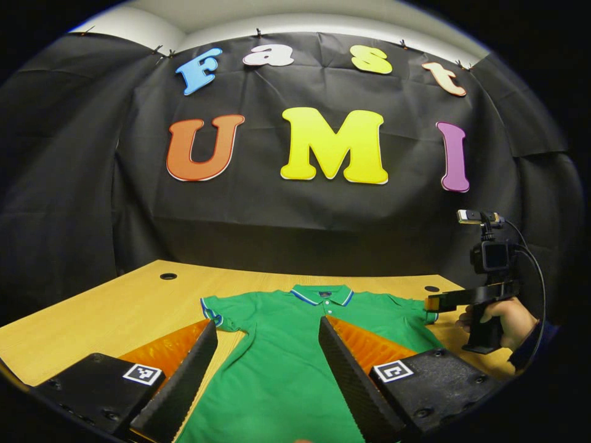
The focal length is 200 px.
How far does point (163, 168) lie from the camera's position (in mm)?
555

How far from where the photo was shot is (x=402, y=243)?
623mm

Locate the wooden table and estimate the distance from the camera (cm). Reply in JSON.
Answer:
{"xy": [125, 307], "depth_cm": 24.6}

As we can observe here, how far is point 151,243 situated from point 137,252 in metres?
0.078

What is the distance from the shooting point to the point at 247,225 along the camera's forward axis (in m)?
0.589

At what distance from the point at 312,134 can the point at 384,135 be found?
252 mm

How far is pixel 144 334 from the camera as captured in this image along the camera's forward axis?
0.202 metres

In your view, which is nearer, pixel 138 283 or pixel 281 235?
pixel 138 283

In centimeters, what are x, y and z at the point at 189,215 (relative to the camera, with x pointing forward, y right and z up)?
(57.7, -34.5, 2.3)

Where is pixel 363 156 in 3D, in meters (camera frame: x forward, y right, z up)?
(0.570, 0.220, 0.232)

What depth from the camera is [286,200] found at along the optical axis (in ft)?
1.920

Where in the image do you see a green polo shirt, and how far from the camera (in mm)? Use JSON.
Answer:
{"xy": [279, 345], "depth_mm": 251}

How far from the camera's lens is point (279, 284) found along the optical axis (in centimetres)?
50.5

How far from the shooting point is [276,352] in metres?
0.233

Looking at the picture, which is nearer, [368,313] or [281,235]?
[368,313]

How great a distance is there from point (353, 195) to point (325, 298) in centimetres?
34.8

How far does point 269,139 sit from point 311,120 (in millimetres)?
152

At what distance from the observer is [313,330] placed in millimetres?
299
